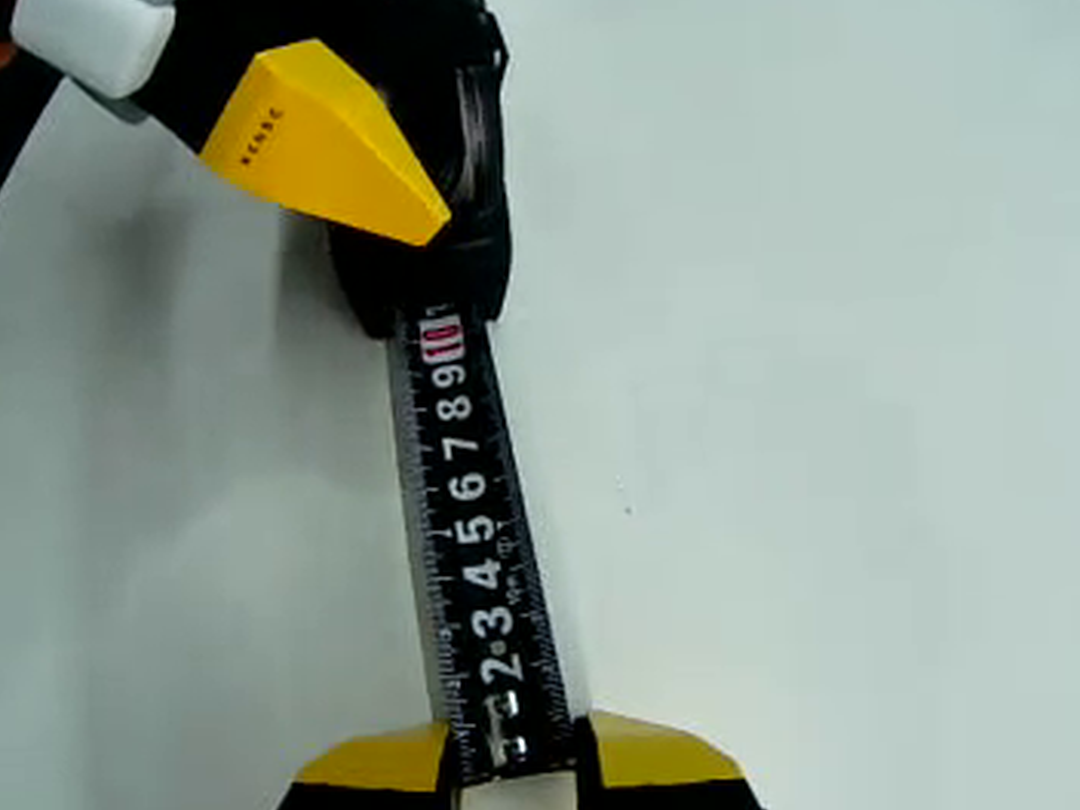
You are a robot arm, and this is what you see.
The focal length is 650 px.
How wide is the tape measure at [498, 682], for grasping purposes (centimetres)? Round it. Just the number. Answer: 2
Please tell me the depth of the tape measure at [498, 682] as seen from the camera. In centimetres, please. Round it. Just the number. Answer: 12
